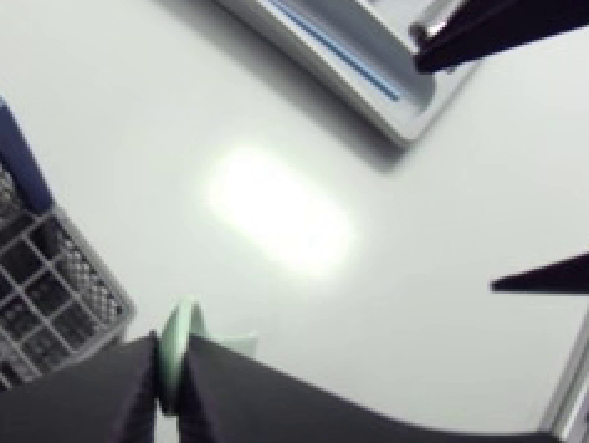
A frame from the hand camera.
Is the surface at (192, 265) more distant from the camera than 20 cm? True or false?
true
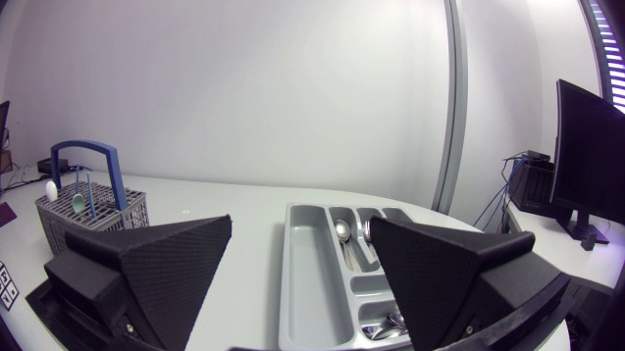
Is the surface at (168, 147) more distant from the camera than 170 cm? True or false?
false
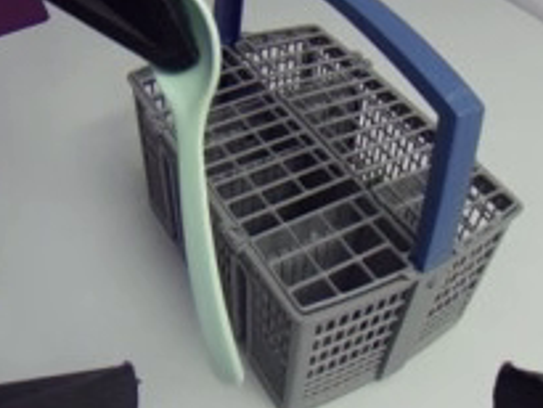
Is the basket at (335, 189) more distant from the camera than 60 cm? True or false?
false
